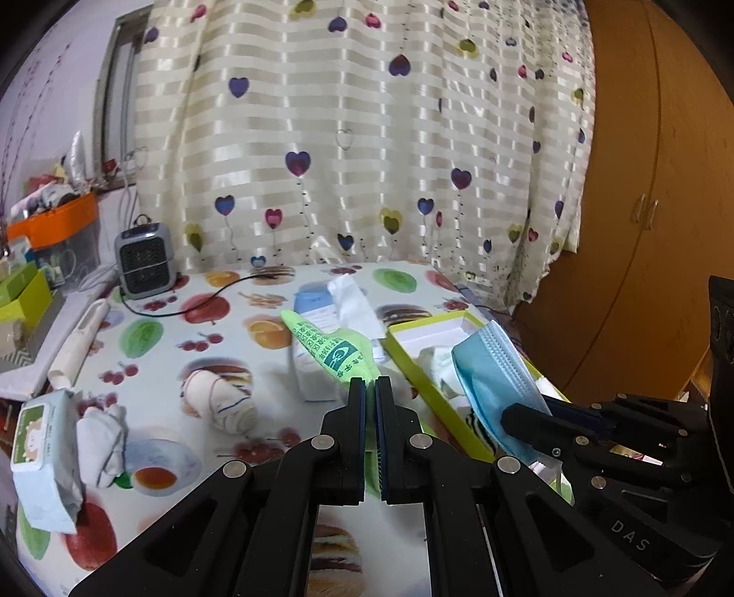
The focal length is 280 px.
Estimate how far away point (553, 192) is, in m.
0.732
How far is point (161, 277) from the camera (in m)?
0.423
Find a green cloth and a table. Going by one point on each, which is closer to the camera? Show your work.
Green cloth: pixel (335, 349), depth: about 13.7 cm
Table: pixel (152, 331), depth: about 35.2 cm
Compare the depths: 13.7 < 35.2
Closer: green cloth
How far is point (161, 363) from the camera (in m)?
0.306
